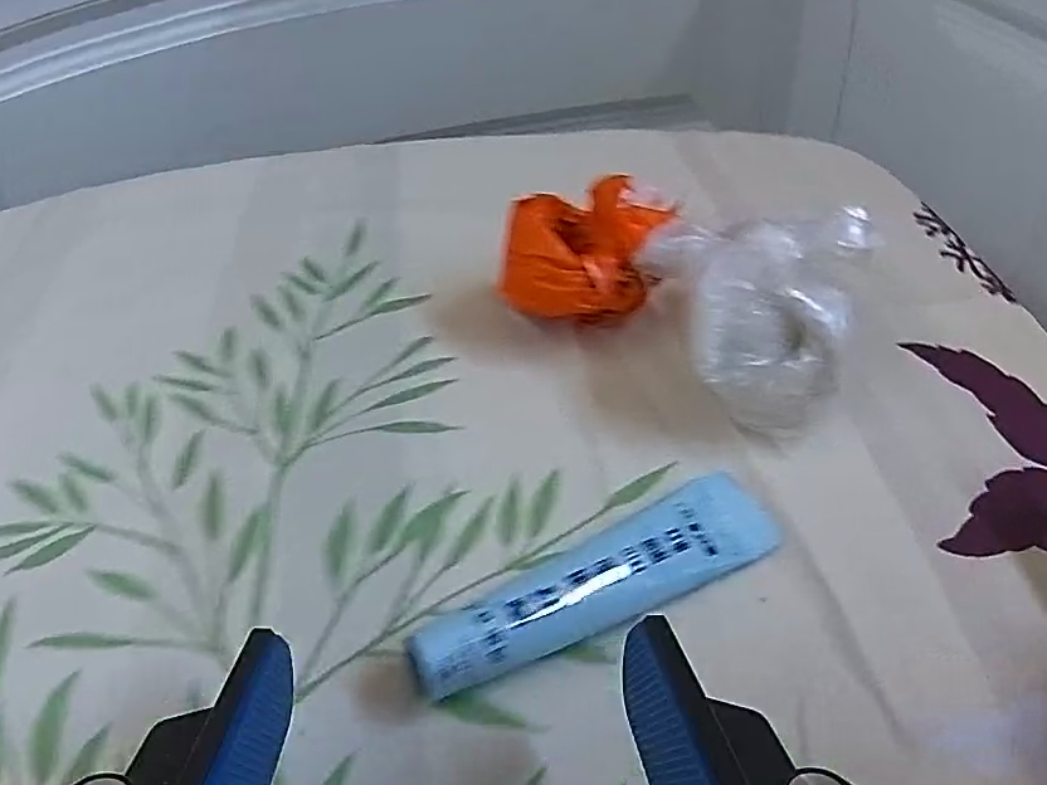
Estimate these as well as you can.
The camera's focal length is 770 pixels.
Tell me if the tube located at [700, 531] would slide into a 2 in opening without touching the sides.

yes

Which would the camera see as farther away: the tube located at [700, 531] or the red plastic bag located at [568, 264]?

red plastic bag

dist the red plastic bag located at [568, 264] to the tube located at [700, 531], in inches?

3.2

